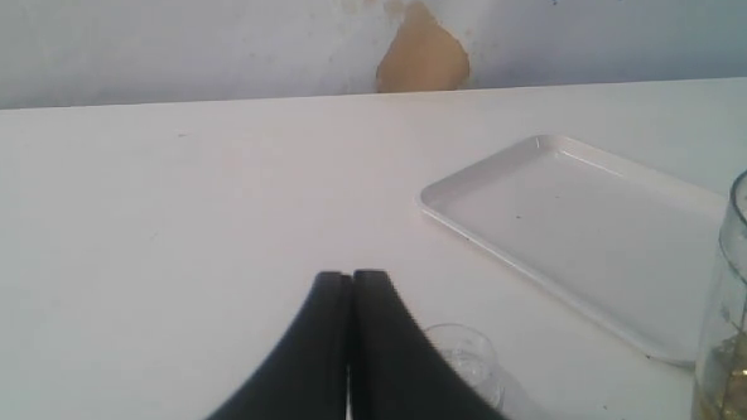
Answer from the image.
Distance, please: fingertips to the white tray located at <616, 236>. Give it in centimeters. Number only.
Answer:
38.6
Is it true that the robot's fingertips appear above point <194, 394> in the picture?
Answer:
yes
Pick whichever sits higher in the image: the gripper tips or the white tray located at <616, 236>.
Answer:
the white tray located at <616, 236>
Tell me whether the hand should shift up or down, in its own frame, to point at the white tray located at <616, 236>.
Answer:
down
